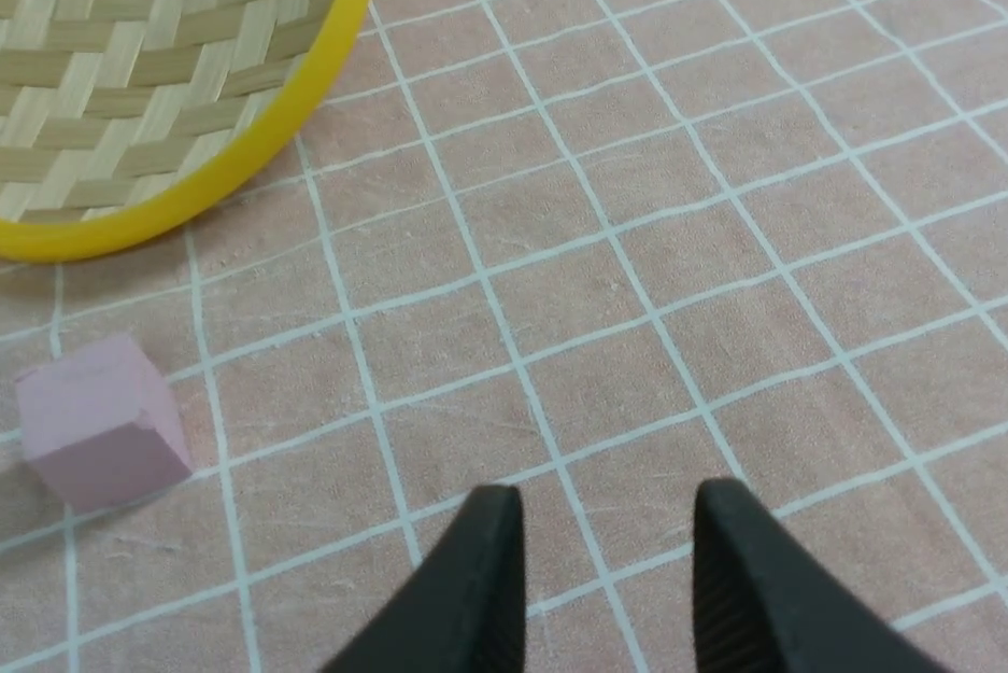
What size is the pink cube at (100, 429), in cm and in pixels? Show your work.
True size ≈ 4.7 cm
Edge pixels: (70, 354), (128, 500)
Size in the image = √((128 - 70)² + (500 - 354)²) = 157 px
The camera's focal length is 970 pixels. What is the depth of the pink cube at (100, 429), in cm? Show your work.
Distance = focal length · true size / size in the image = 970 · 4.7 / 157 = 29.0 cm
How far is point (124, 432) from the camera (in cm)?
27.6
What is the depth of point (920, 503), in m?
0.272
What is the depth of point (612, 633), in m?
0.259
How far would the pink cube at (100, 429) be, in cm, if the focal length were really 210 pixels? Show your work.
Distance = focal length · true size / size in the image = 210 · 4.7 / 157 = 6.3 cm
